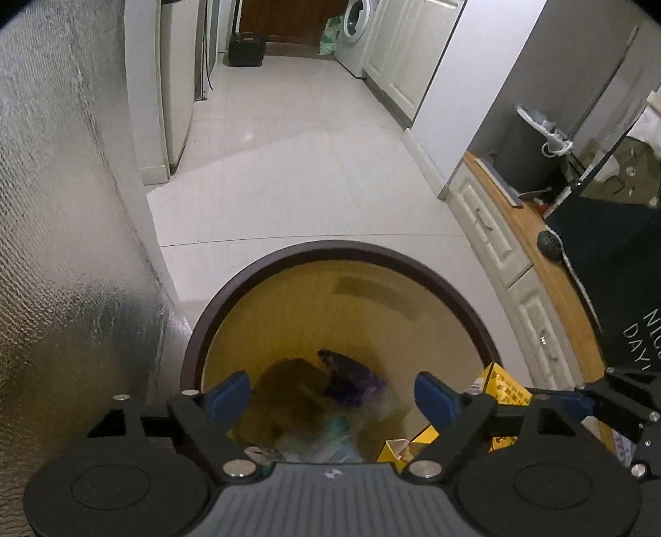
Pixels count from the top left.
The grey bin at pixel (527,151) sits 0.866 meters from the camera.
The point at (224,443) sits 0.066 meters from the camera.
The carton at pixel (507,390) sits 0.160 meters from the camera.
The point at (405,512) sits 0.040 meters from the camera.
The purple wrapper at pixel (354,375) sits 0.352 meters from the camera.
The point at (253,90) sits 1.573 meters from the camera.
